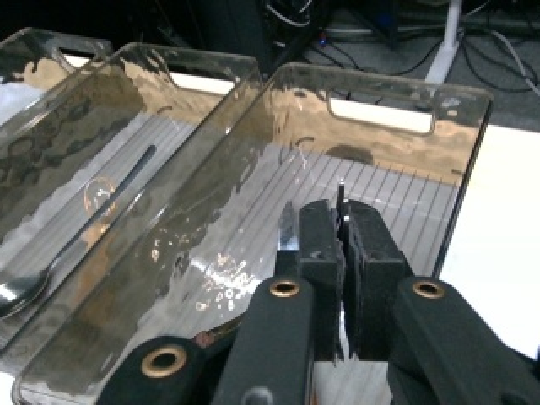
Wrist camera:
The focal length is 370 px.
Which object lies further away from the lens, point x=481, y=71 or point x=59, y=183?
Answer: point x=481, y=71
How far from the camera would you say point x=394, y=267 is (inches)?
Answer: 2.9
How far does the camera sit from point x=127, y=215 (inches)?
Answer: 8.9
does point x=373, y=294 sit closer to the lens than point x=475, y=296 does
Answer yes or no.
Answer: yes
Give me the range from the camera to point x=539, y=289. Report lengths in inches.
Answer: 8.3
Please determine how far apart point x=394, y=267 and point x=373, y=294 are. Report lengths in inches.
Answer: 0.3
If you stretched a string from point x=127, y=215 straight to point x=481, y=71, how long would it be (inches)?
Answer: 58.0
